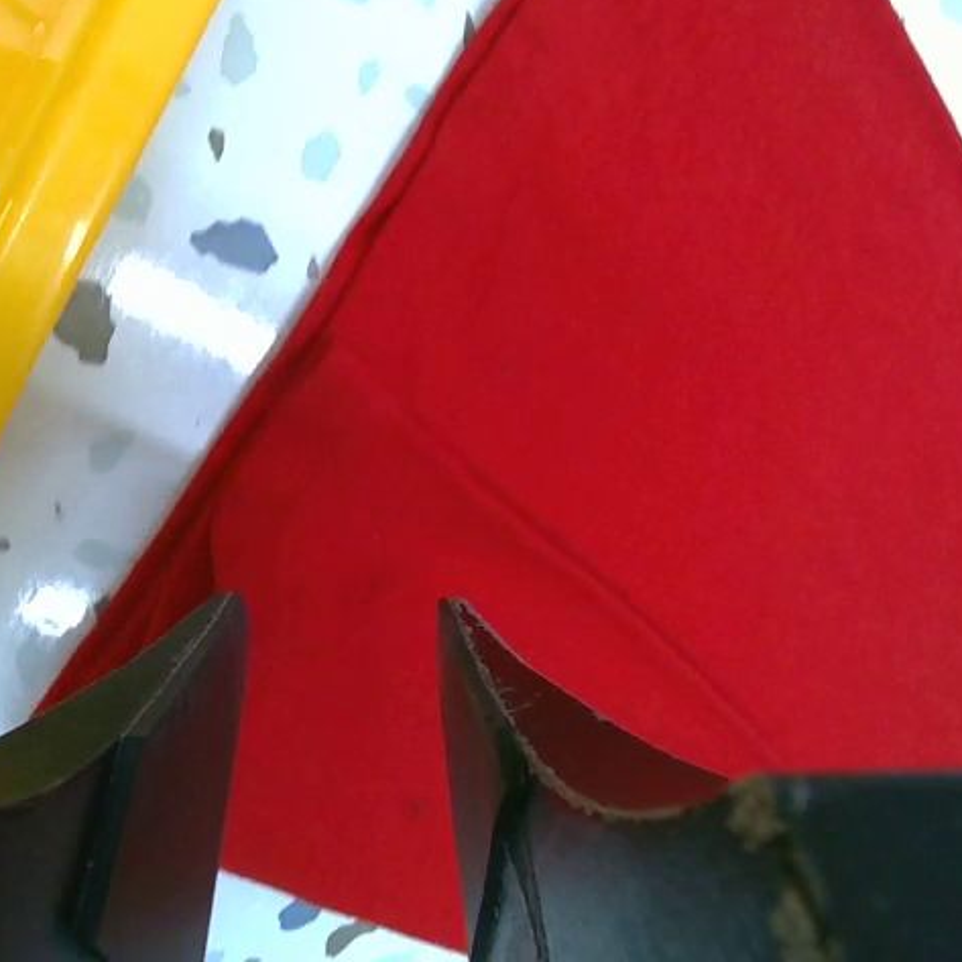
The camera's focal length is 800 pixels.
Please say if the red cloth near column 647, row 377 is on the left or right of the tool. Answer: right
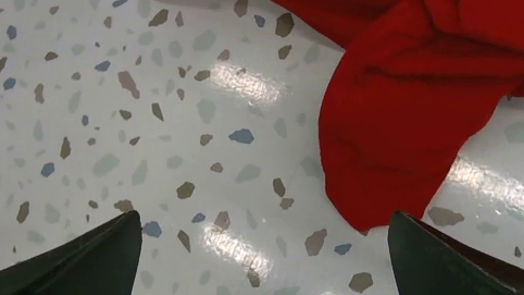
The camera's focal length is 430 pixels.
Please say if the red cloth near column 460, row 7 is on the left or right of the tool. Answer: right
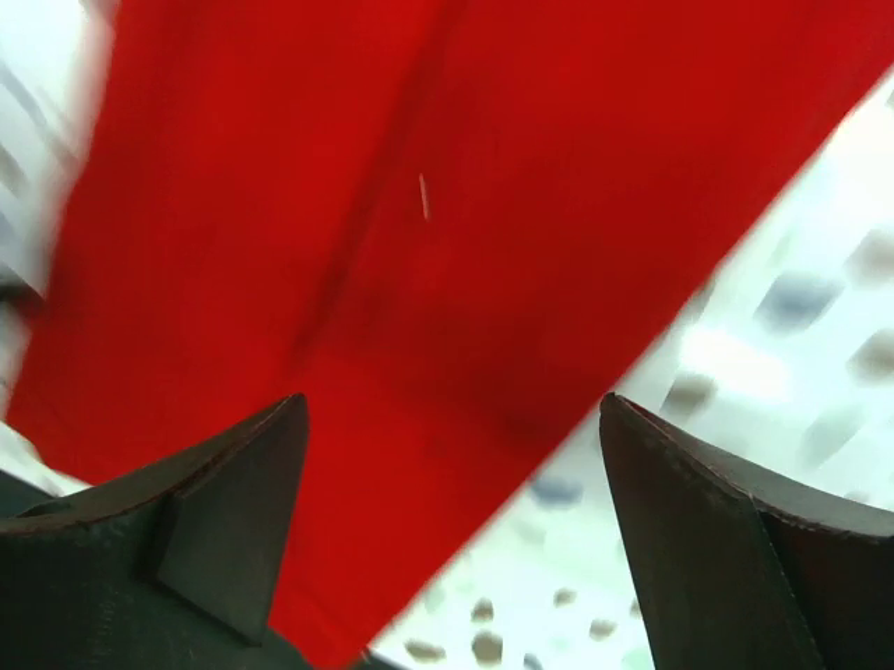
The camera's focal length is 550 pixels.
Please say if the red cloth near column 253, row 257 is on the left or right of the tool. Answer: left
